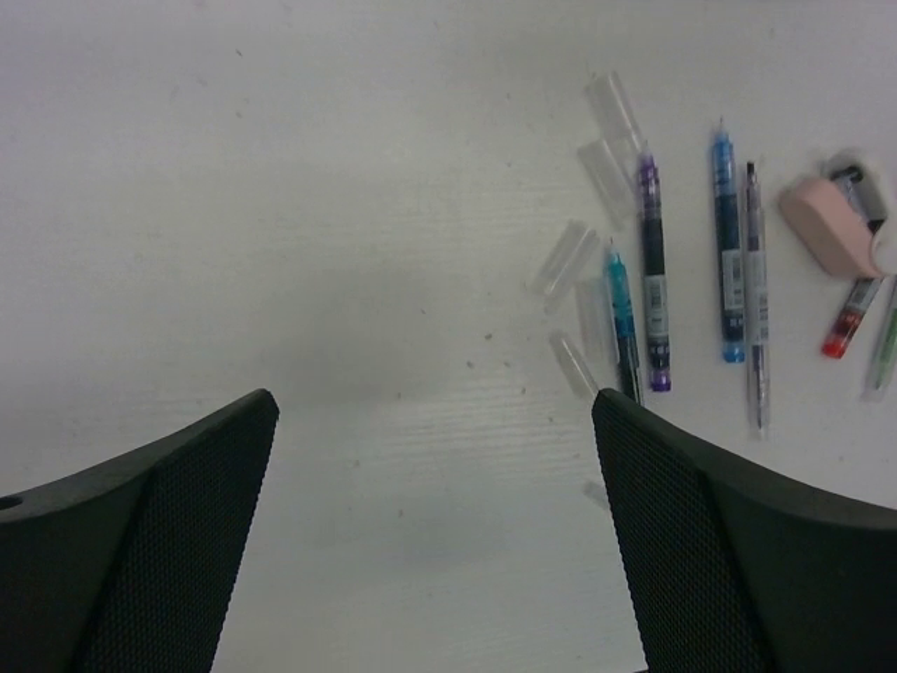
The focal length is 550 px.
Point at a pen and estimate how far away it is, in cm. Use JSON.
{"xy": [649, 181], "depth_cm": 26.5}
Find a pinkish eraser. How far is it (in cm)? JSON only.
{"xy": [817, 211], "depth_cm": 26.5}
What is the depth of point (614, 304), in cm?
26.6
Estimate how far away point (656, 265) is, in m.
0.265
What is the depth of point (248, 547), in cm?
24.3
